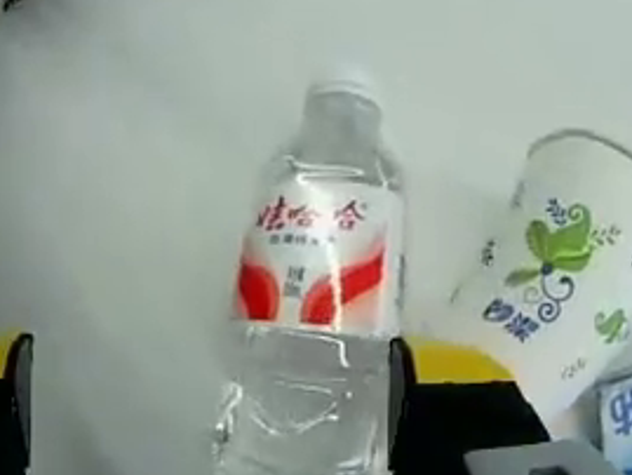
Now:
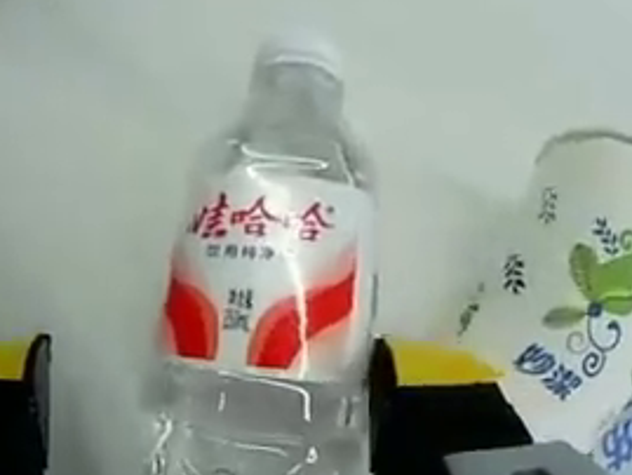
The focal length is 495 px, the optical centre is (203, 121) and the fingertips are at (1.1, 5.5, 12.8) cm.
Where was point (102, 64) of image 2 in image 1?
[169, 98]
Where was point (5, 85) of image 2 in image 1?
[82, 121]
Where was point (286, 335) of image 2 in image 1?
[328, 300]
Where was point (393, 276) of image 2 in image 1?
[418, 258]
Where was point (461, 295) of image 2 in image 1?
[466, 269]
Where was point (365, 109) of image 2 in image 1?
[400, 127]
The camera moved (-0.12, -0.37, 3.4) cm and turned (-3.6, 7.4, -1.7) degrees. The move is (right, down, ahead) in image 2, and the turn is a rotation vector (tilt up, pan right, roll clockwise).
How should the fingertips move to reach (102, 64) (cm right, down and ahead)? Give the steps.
Match in image 1: (169, 98)
Lens distortion: small
Corrected for the turn = (169, 98) rotated by (3.6, -7.4, 1.7) degrees = (105, 64)
Shift in x = 105 - 102 = 3 px, too small to triangulate
Depth by eye ~ 23.4 cm
Right of the camera ~ -4.9 cm
Down from the camera ~ -2.8 cm
From the fingertips = (right, down, depth) - fingertips = (-4.9, -2.8, 23.4) - (1.1, 5.5, 12.8) = (-6.0, -8.3, 10.6) cm
Between the fingers? no
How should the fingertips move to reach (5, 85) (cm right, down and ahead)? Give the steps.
Match in image 1: (82, 121)
Lens distortion: too large to triangulate
Depth by eye ~ 24.0 cm
Right of the camera ~ -10.2 cm
Down from the camera ~ -1.9 cm
From the fingertips = (right, down, depth) - fingertips = (-10.2, -1.9, 24.0) - (1.1, 5.5, 12.8) = (-11.3, -7.4, 11.2) cm
Between the fingers? no
